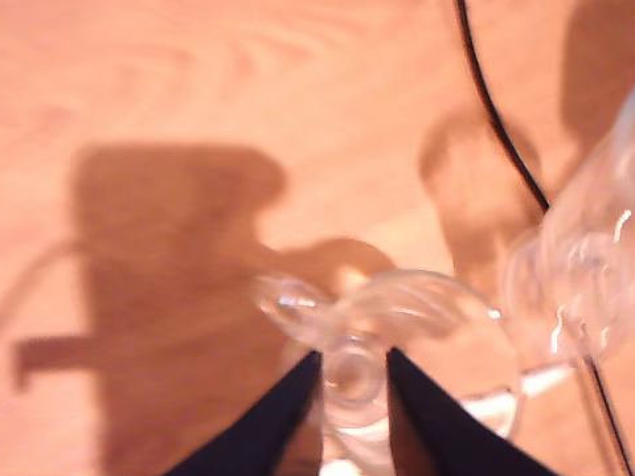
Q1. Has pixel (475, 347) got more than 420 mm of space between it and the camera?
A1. No

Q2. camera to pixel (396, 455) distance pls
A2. 117 mm

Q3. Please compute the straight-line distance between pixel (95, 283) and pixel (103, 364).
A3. 35 mm

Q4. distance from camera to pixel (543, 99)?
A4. 327 mm

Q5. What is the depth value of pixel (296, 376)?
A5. 117 mm

